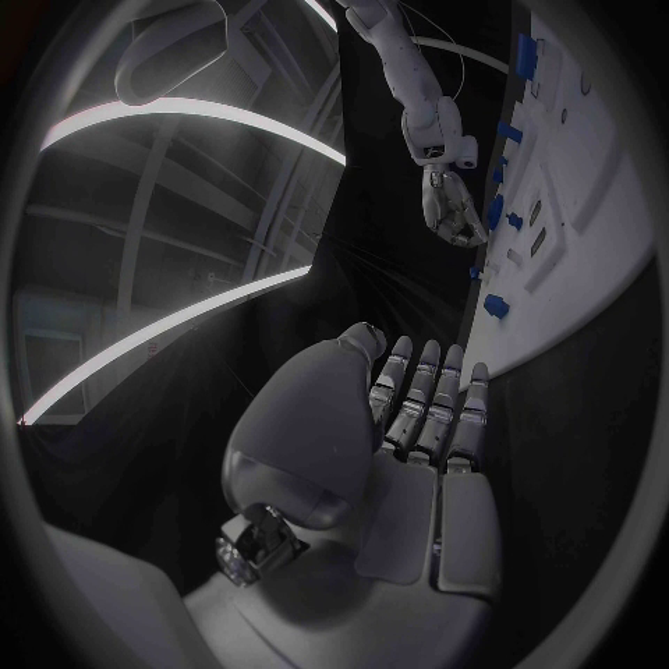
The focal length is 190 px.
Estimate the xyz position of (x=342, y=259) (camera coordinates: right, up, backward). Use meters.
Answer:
(0.033, 0.475, -1.463)

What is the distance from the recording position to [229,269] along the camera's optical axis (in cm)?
203.5

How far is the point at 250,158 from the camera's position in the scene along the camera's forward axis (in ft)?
5.238

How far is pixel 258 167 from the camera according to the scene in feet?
5.660

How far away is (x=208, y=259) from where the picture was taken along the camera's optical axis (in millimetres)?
1791

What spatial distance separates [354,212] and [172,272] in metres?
1.860

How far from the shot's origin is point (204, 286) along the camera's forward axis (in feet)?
6.118

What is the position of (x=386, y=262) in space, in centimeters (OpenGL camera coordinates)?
(35.9, 42.8, -134.5)

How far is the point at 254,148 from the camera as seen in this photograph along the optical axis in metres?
1.571

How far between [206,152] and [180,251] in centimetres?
82.4

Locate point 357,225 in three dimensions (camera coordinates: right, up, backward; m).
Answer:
(0.150, 0.679, -1.376)

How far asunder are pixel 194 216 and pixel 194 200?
5.48 inches

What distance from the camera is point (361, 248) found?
1399 millimetres

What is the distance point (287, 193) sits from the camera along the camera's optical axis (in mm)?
2036

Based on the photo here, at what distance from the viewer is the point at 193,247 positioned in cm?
155.1
